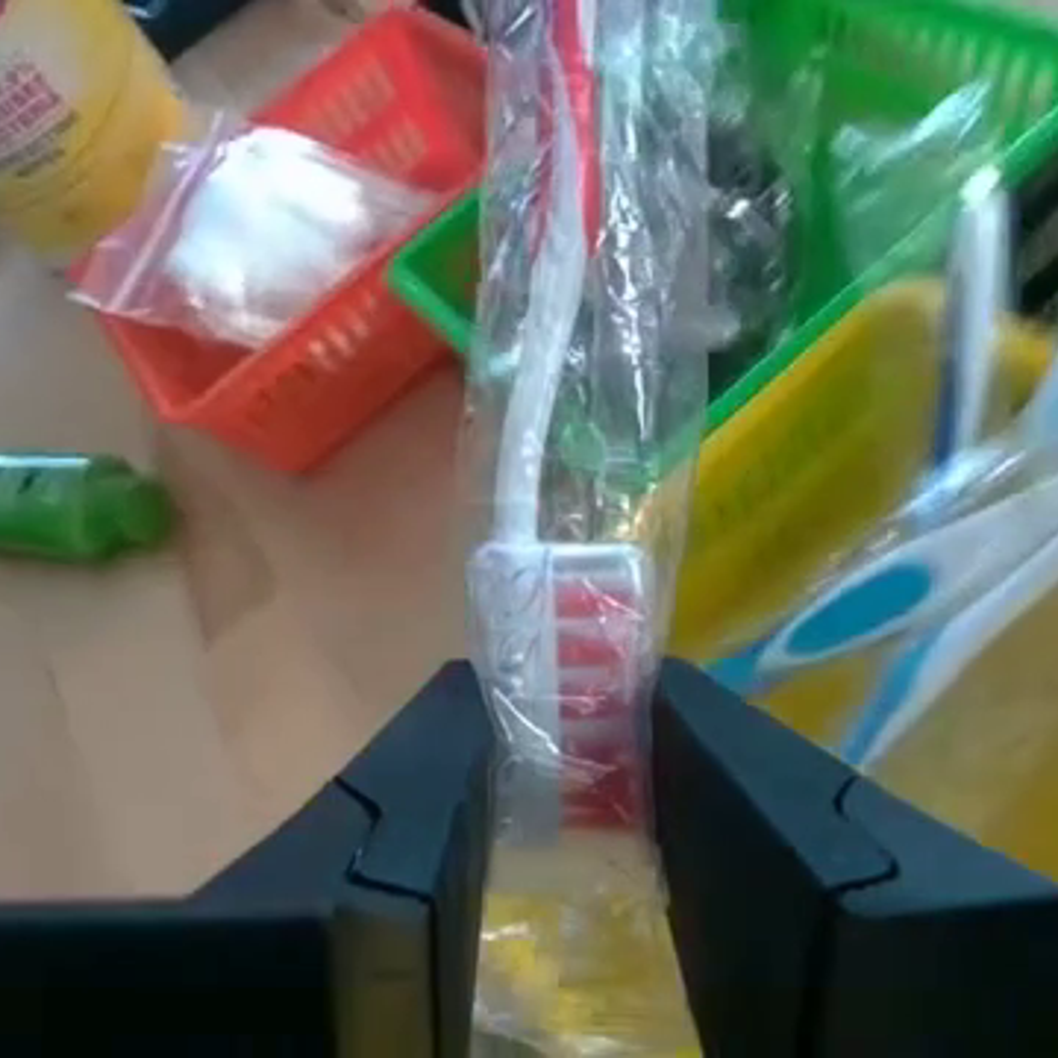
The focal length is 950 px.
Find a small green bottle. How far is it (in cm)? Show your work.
Pixel: (69, 509)
Endpoints: (52, 454), (52, 559)
Size in the image = 559 - 454 = 105 px
Physical size: about 3.8 cm
Depth = focal length * physical size / size in the image = 950 * 3.8 / 105 = 34.4 cm
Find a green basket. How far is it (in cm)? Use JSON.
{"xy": [891, 45], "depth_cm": 25.6}
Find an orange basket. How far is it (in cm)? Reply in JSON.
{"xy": [283, 398], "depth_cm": 28.8}
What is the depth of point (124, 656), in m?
0.314
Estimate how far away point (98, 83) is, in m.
0.382
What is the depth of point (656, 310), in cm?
12.2
